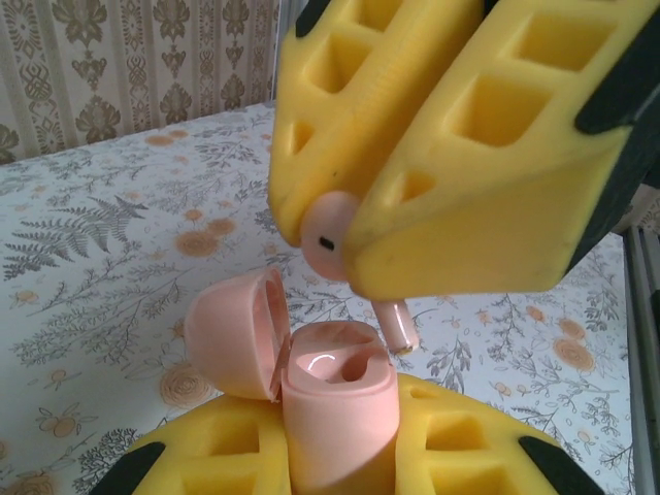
whether the charging case located at (332,400) is farther from the viewer than pixel (203,17)

no

Roughly how far is pixel (159,309) from pixel (35,20) in the actual scene? Reply in plain English.

Measured point to point, pixel (159,309) and pixel (35,20) are 387 mm apart.

Depth-wise, which is further back, pixel (95,42) or pixel (191,64)? Reply in plain English.

Between pixel (95,42) and pixel (191,64), the object deeper in the scene is pixel (191,64).

Give me the range from the camera to pixel (496,422). Reply in plain English.

The photo places pixel (496,422) at a depth of 67 mm.

Roughly how far is the charging case located at (332,400) from pixel (95,42) in the actual scene? Reply in plain English.

Taking depth into account, the charging case located at (332,400) and pixel (95,42) are 633 mm apart.

For this image, determine the depth of pixel (159,309). Reply in plain English.

The distance from the camera to pixel (159,309) comes out to 346 mm.

